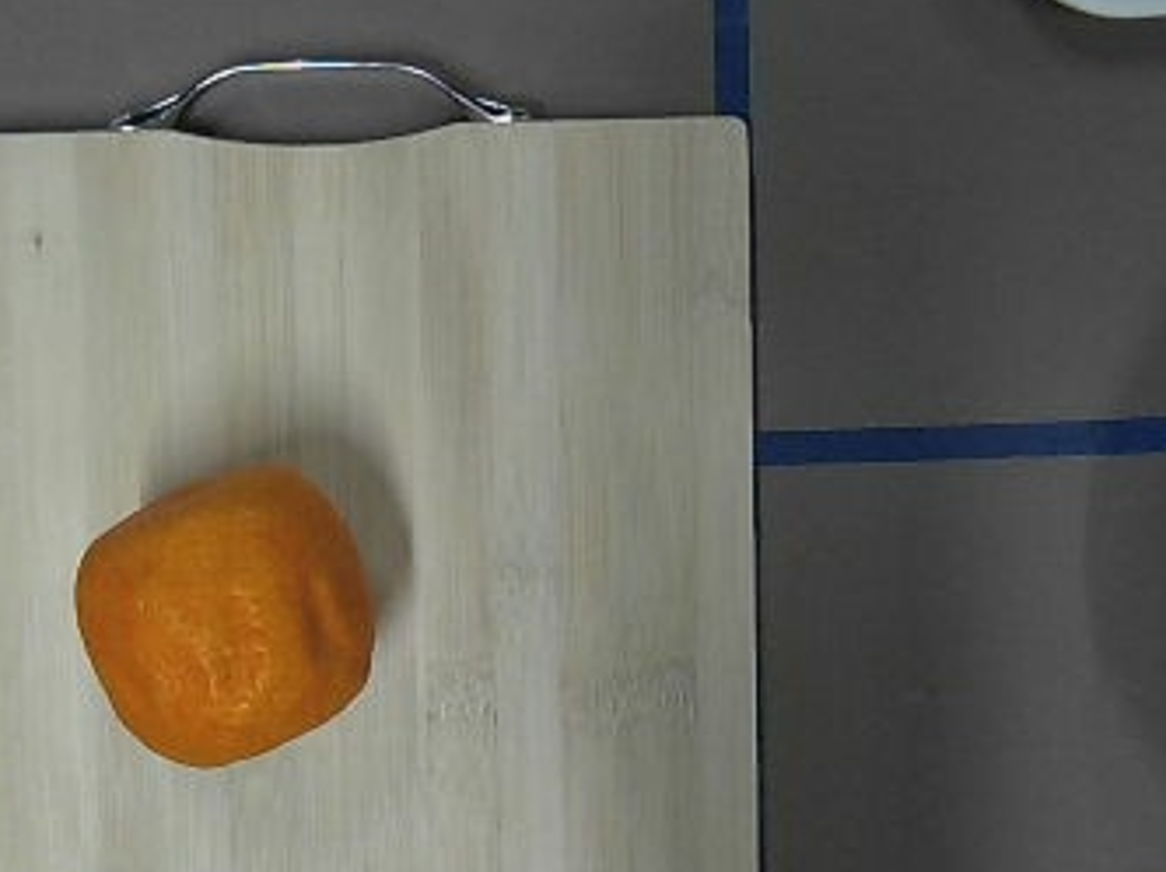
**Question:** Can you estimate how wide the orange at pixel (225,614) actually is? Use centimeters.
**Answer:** 7.2 cm

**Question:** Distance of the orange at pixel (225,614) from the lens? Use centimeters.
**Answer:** 39.3 cm

